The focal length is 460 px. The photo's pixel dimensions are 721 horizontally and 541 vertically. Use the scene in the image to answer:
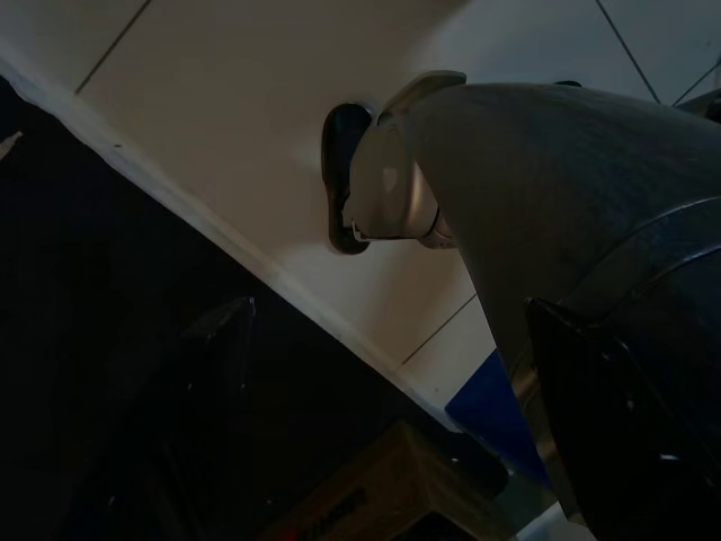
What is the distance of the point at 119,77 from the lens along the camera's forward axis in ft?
1.765

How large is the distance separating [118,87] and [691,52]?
2.495ft

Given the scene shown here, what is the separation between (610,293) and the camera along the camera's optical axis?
105mm

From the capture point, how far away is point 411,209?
10.14 inches

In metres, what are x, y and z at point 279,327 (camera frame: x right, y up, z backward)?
(-0.136, -0.095, -0.732)

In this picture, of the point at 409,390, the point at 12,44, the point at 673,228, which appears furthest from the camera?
the point at 409,390

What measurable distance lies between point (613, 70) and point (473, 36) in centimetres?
21.2

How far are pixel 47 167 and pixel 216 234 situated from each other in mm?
215

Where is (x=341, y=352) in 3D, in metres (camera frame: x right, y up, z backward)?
(-0.038, -0.141, -0.764)

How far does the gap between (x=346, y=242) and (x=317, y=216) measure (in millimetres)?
57

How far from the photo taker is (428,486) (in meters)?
0.767

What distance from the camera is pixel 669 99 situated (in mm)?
660

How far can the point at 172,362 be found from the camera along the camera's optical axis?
3.19 inches

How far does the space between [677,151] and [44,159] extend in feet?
2.137

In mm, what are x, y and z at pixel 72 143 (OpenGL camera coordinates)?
(-362, 154, -561)

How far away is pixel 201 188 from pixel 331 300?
248 millimetres

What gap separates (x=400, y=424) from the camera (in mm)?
832

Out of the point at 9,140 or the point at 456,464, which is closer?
the point at 9,140

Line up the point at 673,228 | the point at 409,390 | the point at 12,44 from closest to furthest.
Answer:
the point at 673,228 < the point at 12,44 < the point at 409,390

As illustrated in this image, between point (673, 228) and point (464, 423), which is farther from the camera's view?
point (464, 423)

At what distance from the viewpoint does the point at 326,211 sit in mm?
642

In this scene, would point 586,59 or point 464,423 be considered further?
point 464,423

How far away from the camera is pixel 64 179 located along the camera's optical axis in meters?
0.568
